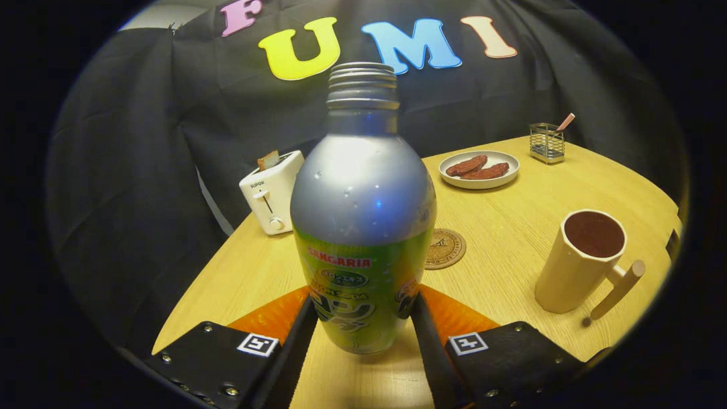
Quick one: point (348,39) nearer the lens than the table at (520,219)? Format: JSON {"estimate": false}
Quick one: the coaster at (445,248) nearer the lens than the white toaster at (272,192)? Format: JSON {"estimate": true}
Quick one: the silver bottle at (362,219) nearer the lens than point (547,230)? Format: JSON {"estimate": true}
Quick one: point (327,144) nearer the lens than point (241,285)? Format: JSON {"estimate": true}
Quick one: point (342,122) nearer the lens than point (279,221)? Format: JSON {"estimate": true}
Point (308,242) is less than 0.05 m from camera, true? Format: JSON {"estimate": false}
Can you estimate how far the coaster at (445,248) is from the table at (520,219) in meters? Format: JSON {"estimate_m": 0.150}
